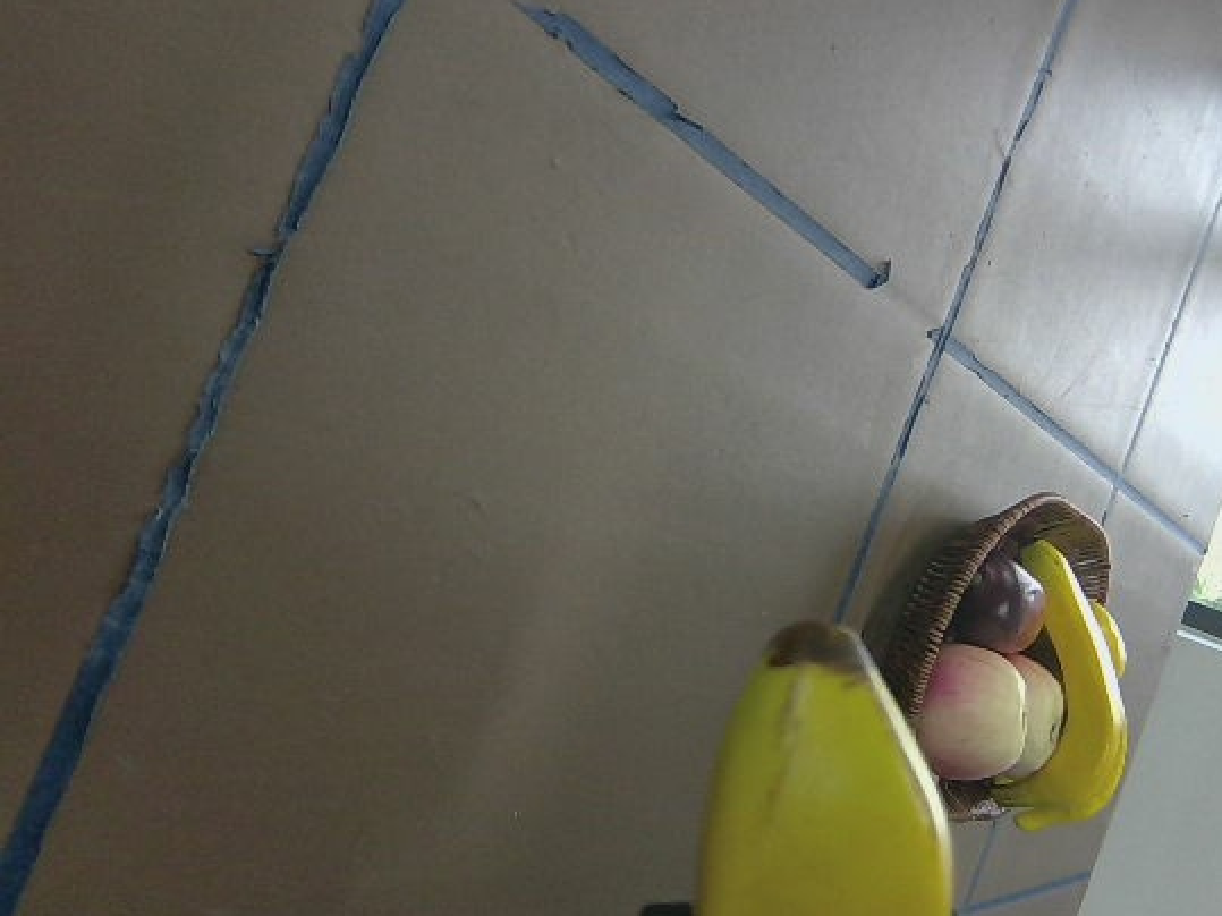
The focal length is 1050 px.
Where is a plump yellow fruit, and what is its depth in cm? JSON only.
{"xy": [828, 842], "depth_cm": 25.3}
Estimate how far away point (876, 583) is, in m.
0.629
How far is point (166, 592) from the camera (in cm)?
30.2
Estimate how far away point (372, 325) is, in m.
0.332
